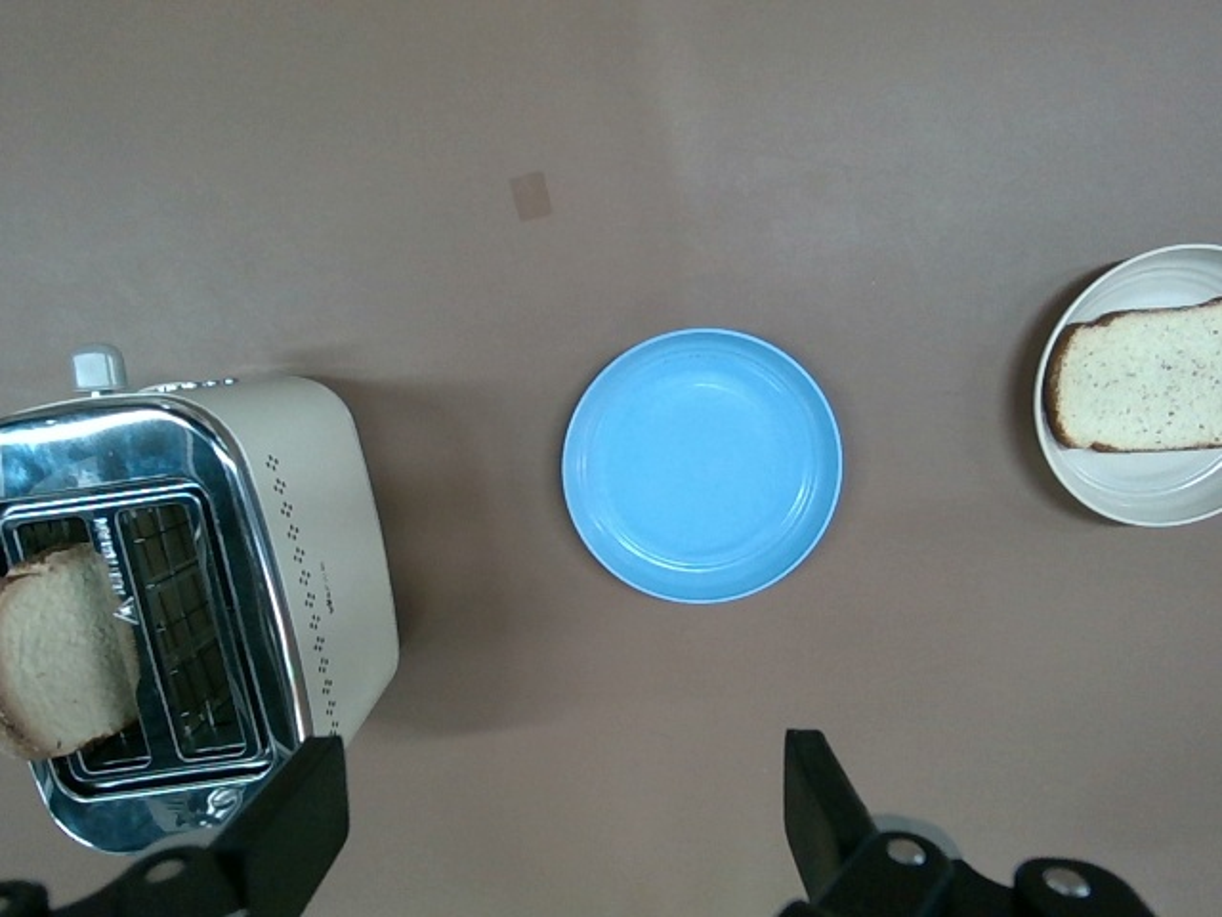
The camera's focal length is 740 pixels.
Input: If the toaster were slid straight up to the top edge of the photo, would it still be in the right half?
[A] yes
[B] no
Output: B
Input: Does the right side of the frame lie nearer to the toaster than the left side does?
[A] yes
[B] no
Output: B
